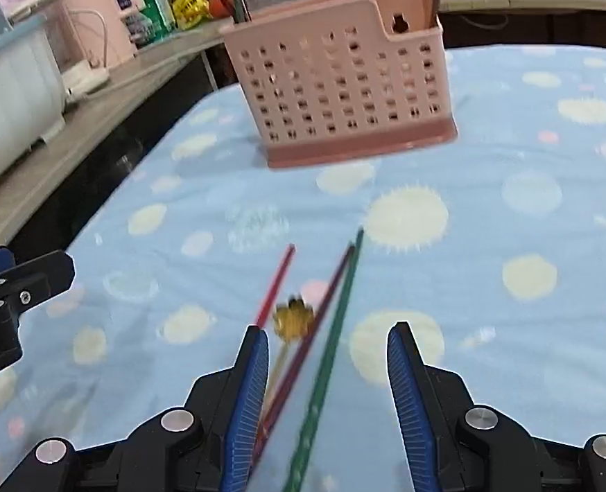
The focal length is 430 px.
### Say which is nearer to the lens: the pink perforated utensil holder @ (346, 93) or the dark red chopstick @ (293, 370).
The dark red chopstick sits closer.

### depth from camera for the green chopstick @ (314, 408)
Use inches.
Somewhere near 8.7in.

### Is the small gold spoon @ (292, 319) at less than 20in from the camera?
yes

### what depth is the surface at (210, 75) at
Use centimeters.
86.1cm from the camera.

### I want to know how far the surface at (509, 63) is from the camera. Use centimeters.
About 47.1cm.

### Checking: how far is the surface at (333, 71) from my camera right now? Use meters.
0.340m.

